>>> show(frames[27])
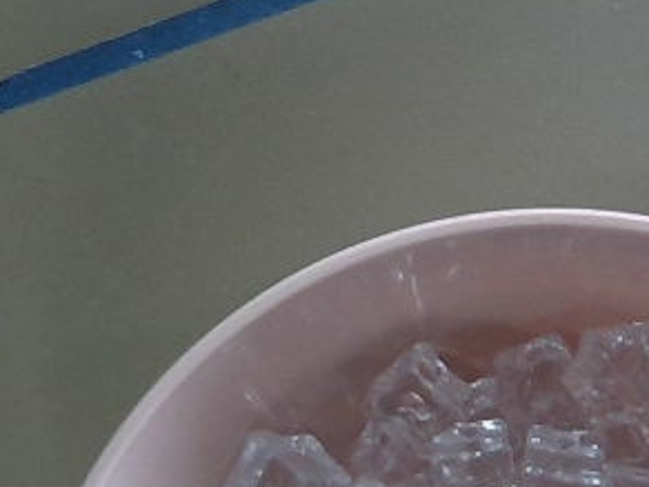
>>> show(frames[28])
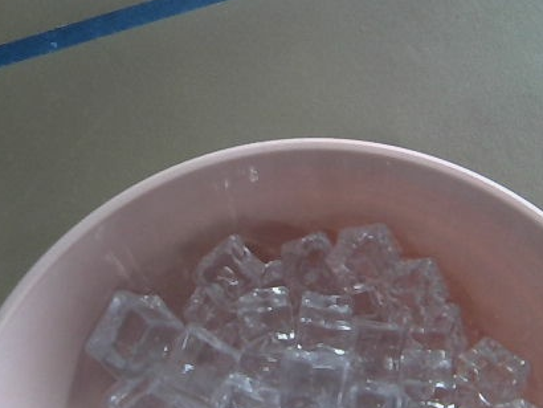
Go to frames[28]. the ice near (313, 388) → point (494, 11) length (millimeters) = 183
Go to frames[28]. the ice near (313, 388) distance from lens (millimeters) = 214
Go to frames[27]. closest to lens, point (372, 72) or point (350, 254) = point (350, 254)
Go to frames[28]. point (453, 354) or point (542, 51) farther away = point (542, 51)
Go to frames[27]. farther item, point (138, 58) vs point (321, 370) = point (138, 58)
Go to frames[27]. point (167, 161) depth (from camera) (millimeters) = 310
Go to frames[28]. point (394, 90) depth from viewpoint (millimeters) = 272
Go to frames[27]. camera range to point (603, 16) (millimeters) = 291
